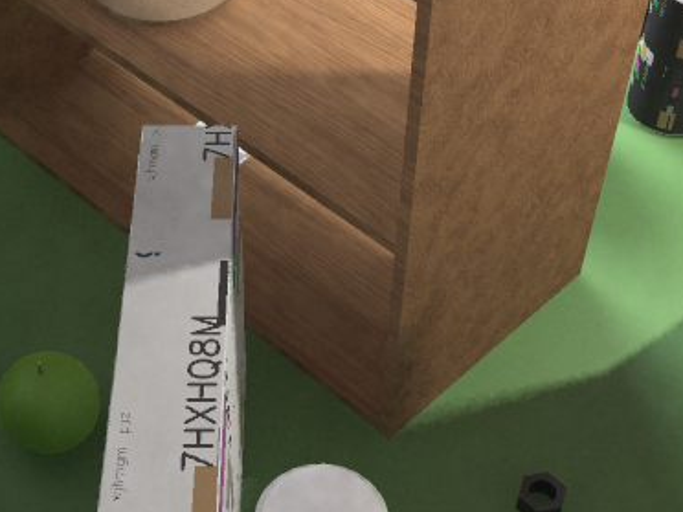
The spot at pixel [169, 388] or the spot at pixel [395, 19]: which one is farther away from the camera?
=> the spot at pixel [395, 19]
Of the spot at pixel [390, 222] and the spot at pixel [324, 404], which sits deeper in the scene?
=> the spot at pixel [324, 404]
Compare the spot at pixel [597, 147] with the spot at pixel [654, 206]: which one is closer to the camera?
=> the spot at pixel [597, 147]
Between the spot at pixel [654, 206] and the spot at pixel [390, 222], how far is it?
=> approx. 32.3 cm
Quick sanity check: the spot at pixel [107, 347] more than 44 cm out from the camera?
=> yes
